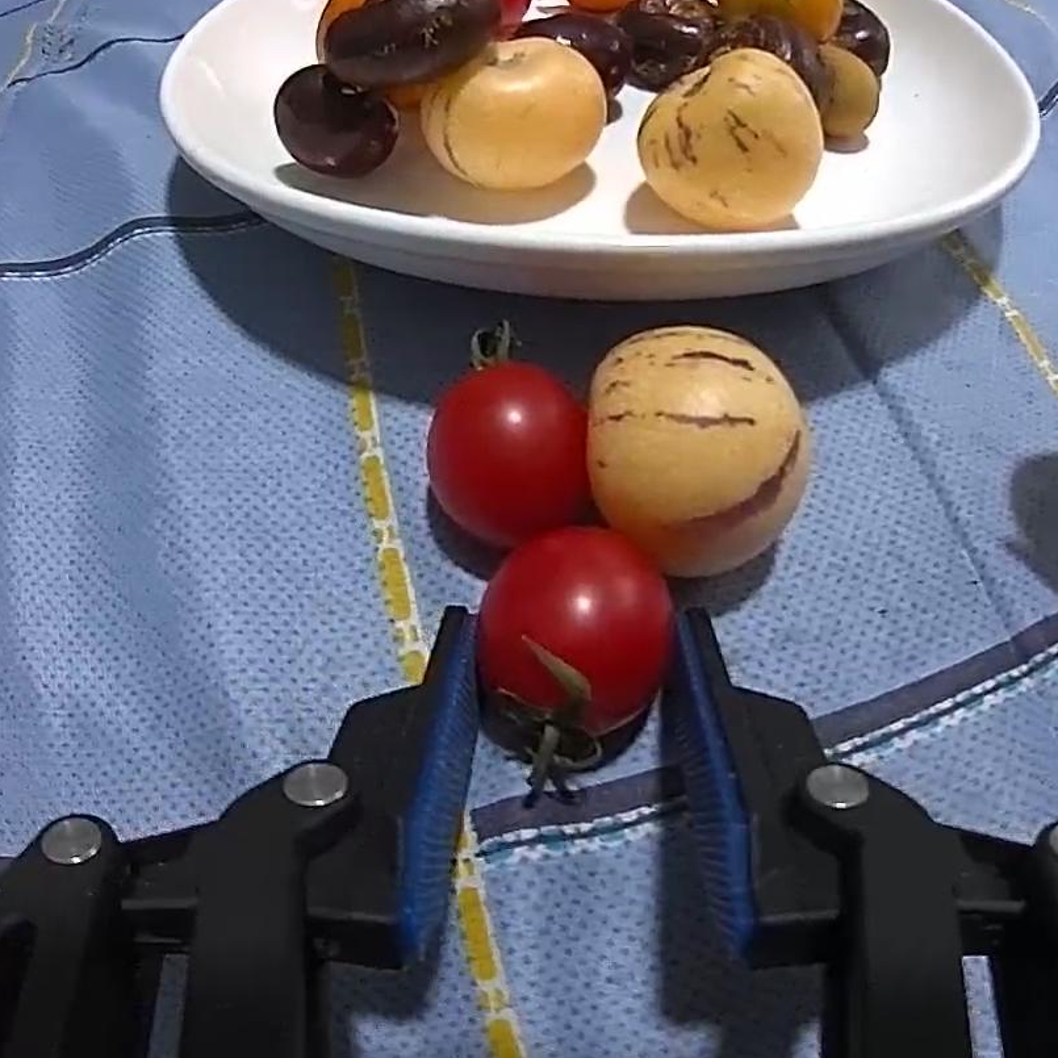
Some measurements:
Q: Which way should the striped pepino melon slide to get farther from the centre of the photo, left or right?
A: right
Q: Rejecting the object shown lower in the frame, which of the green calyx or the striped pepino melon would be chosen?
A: the striped pepino melon
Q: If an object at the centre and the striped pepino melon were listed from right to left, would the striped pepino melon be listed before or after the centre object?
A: before
